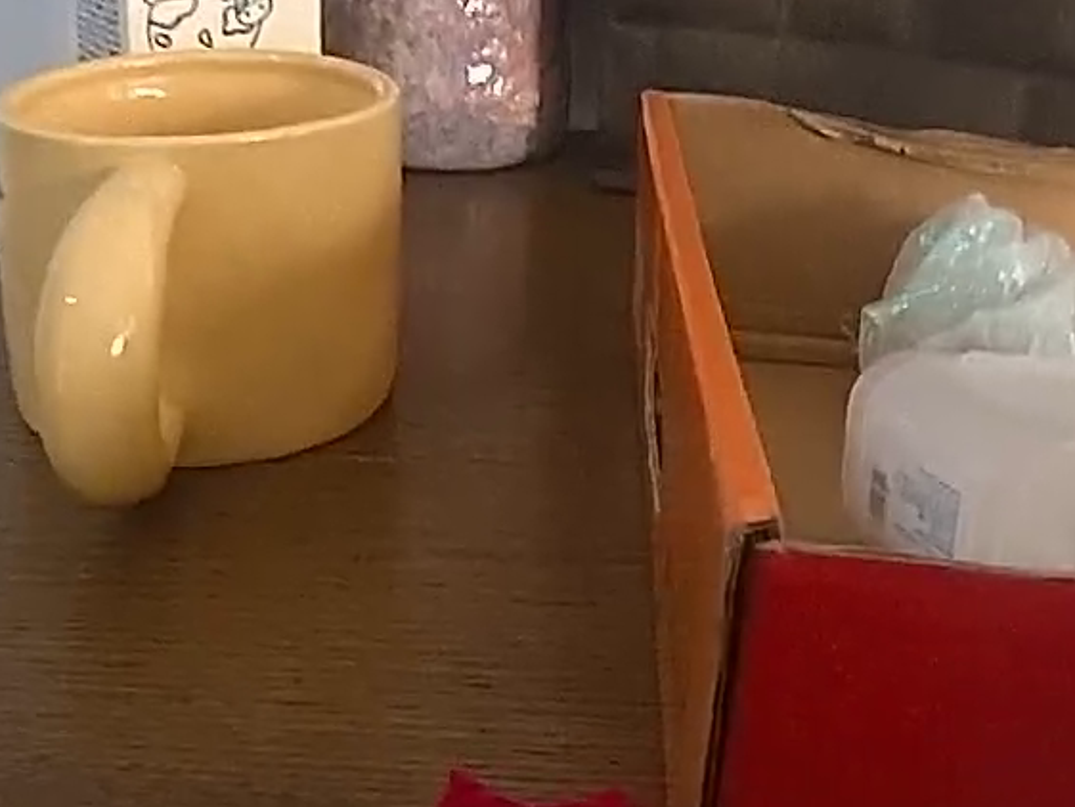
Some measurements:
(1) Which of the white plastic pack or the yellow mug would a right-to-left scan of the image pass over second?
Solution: the yellow mug
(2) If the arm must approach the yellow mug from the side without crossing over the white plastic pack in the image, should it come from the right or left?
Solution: left
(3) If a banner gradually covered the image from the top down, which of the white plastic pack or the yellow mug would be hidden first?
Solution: the yellow mug
